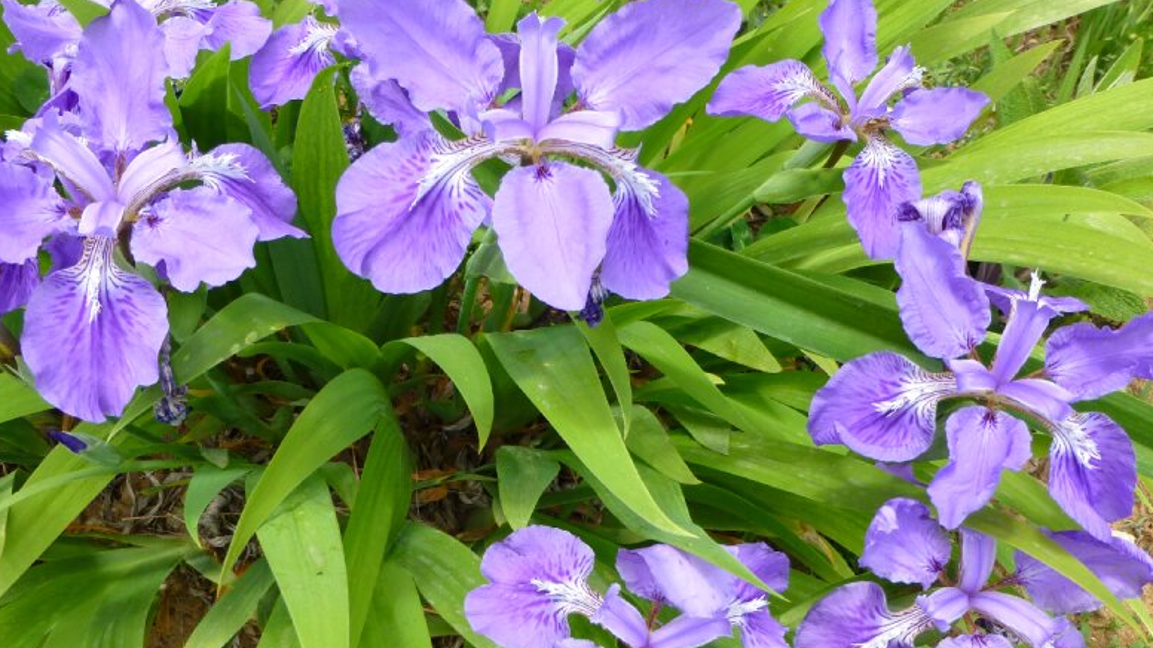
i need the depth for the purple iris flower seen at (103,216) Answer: Roughly 309 millimeters.
